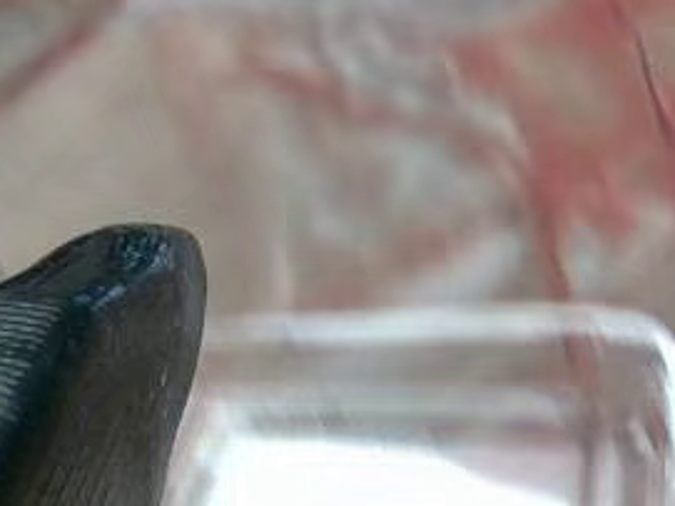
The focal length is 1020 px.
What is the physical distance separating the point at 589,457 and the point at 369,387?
0.179 feet

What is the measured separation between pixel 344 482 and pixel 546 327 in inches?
2.30

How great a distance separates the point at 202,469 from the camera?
225 millimetres

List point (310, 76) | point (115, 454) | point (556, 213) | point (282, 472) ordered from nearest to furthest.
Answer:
1. point (115, 454)
2. point (282, 472)
3. point (556, 213)
4. point (310, 76)

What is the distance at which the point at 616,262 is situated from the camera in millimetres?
244

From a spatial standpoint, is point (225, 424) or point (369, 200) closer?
point (225, 424)

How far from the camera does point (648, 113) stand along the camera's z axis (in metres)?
0.297

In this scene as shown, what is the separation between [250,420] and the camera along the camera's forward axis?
0.765ft

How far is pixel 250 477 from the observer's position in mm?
219

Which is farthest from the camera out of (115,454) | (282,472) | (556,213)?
(556,213)

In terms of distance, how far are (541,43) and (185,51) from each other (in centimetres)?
15.4

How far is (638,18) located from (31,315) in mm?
316

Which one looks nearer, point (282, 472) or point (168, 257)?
point (168, 257)

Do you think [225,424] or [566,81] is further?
[566,81]

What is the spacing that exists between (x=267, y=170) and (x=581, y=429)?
6.03 inches

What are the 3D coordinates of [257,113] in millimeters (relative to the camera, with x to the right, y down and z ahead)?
(-28, -50, 362)

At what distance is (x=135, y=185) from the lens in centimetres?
33.9

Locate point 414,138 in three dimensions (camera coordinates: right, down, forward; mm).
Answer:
(24, -37, 319)

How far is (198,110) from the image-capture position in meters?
0.376

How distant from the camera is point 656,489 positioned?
18.8 cm

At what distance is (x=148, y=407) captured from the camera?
0.089 meters

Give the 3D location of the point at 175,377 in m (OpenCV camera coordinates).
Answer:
(-0.015, 0.011, 0.098)

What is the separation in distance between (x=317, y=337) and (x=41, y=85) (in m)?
0.235
